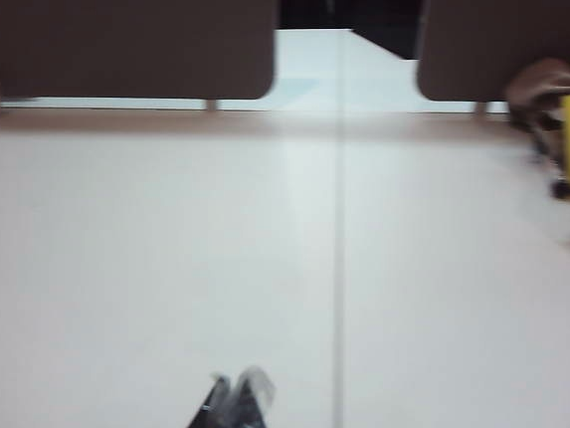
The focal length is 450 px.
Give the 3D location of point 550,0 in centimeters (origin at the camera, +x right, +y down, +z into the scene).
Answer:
(32.7, -26.3, 55.7)

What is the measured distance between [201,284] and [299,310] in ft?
0.266

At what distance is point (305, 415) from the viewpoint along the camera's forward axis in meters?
0.255

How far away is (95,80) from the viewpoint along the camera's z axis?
685 mm

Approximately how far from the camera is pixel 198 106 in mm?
725

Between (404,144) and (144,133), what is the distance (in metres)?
0.353

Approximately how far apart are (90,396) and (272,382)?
0.106 metres

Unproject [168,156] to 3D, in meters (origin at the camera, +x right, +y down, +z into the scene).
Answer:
(-0.145, -0.071, 0.560)

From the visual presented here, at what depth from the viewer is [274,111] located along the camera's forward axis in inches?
27.62

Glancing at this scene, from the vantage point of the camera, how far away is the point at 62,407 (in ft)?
0.850

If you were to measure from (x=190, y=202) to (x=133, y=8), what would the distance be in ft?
1.103

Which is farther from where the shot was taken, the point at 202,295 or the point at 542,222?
the point at 542,222

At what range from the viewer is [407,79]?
84.8 cm

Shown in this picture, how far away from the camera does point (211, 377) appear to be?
10.89 inches

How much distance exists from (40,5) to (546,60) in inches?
27.13

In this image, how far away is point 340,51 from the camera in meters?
1.064

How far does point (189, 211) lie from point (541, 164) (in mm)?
402

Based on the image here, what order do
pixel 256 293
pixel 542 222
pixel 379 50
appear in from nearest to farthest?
pixel 256 293 < pixel 542 222 < pixel 379 50

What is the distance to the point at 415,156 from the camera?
55.1 cm

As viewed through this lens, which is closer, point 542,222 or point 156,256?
point 156,256

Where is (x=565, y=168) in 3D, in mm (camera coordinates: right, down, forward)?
(291, -47, 477)

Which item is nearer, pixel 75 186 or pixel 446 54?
pixel 75 186

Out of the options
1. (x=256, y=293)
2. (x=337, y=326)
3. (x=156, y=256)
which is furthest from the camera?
(x=156, y=256)
